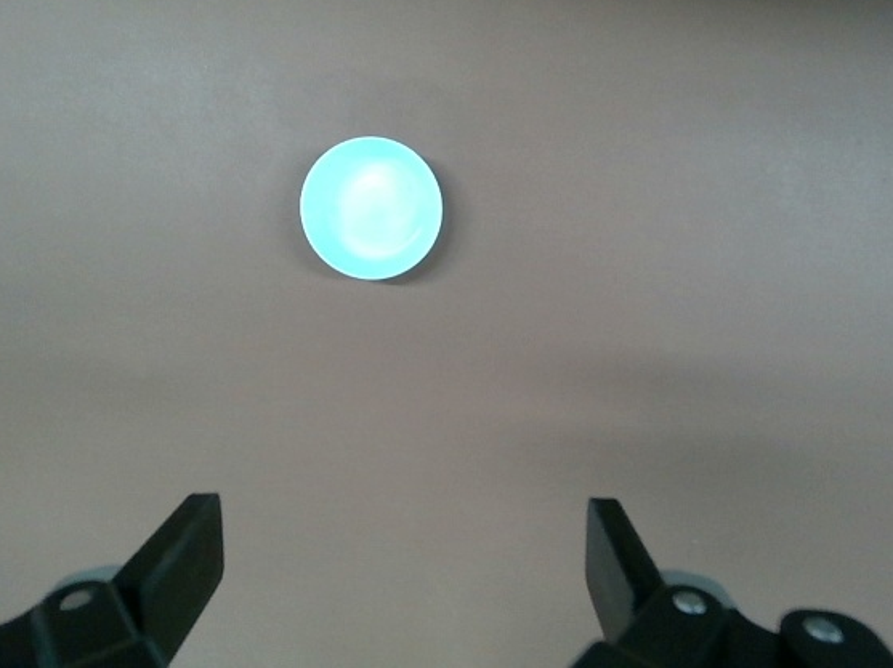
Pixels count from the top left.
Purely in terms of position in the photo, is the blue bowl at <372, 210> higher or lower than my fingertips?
higher
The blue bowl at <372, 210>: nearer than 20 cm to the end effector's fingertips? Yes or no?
no
